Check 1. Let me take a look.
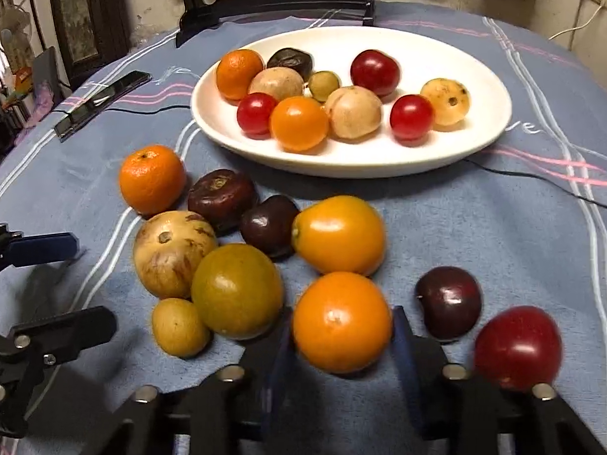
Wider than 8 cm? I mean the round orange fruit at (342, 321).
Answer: No
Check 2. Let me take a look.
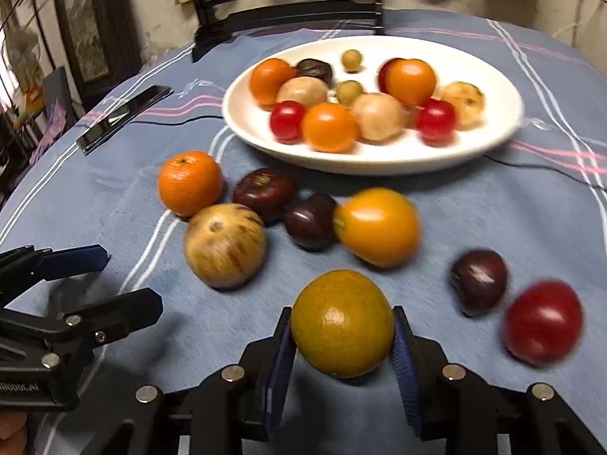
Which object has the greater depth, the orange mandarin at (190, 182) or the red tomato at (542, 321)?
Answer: The orange mandarin
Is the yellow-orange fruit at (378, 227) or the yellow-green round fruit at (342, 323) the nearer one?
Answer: The yellow-green round fruit
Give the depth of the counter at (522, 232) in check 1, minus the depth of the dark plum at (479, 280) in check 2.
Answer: 3 cm
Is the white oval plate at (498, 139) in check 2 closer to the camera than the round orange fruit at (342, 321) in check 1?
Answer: No
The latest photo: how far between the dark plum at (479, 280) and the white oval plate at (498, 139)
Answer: Around 10 cm
